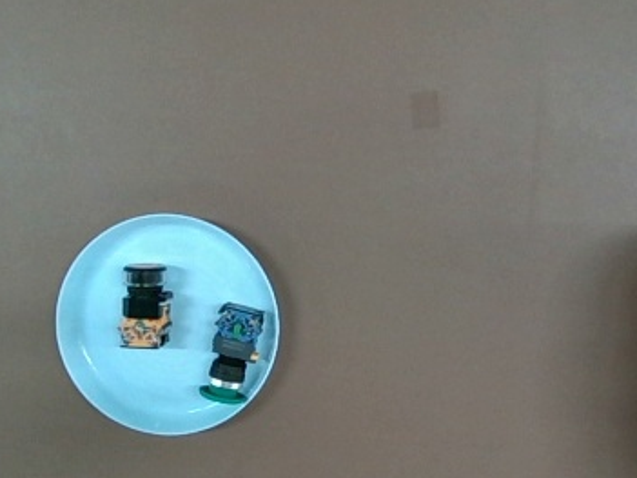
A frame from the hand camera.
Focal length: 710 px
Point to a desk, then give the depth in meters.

(416, 19), 0.574m

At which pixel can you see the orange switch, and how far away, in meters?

(144, 309), 0.563m

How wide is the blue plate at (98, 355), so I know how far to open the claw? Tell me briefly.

0.185m, roughly.

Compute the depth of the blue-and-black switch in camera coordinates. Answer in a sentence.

Its depth is about 0.568m.

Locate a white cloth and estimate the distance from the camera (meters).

I don't see a white cloth.

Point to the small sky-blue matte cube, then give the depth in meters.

No small sky-blue matte cube in view, so I can't say.

